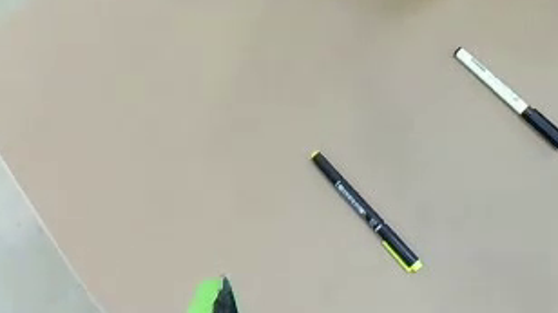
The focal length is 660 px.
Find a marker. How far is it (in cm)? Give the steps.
Position in the image: (395, 245)
Endpoints: (312, 157), (417, 269)
Size in the image = sqrt((417 - 312)**2 + (269 - 157)**2) = 154 px
Actual size ~ 13.3 cm
Depth = focal length * actual size / size in the image = 660 * 13.3 / 154 = 57.0 cm
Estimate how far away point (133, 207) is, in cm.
52.7
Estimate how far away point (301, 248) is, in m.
0.531
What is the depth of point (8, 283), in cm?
124.7
